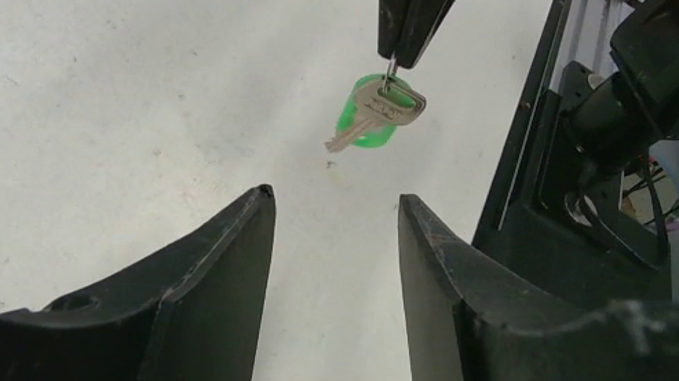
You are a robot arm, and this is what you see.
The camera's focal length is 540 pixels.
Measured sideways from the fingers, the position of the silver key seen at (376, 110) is 1.3 centimeters to the right.
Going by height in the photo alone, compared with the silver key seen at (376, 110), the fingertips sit lower.
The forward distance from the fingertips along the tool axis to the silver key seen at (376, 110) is 5.1 centimeters.
